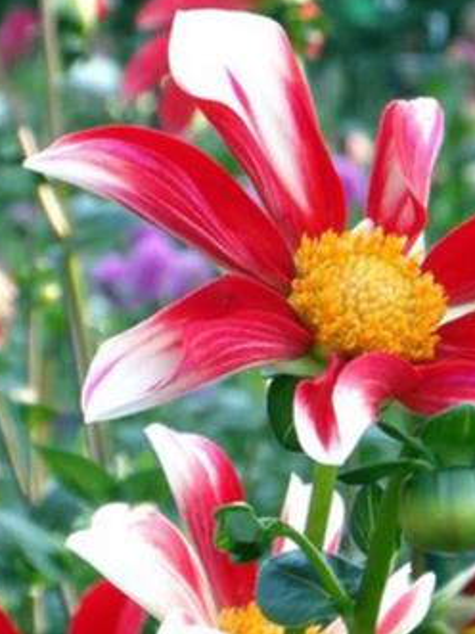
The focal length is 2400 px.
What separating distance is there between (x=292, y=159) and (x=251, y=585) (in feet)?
0.43

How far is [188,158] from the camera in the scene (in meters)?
0.60

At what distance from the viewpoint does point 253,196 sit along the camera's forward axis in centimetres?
64

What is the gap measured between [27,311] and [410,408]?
0.90m

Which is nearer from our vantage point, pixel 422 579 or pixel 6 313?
pixel 422 579

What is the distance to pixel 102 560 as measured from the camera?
0.62 metres

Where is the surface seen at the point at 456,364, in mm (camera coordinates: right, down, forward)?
(53, 12, 579)

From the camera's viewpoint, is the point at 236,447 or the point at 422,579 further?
the point at 236,447

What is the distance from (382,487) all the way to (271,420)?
0.04 metres

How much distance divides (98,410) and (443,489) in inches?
3.3

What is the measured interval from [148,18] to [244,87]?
63cm

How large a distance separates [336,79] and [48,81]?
2454 millimetres

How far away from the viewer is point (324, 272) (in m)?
0.61

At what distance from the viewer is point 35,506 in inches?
49.1

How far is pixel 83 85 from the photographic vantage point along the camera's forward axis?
4665 millimetres

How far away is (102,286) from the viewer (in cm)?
247

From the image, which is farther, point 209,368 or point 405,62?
point 405,62

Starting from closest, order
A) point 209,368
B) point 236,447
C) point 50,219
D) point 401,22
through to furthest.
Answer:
point 209,368
point 50,219
point 236,447
point 401,22

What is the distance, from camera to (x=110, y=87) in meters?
4.58

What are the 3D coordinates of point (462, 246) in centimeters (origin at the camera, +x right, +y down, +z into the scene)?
(6, -2, 63)

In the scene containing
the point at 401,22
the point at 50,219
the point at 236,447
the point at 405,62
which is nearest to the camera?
the point at 50,219

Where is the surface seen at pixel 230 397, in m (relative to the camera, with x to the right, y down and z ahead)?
(-0.01, 0.06, 1.92)

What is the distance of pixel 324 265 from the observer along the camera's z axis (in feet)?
2.00
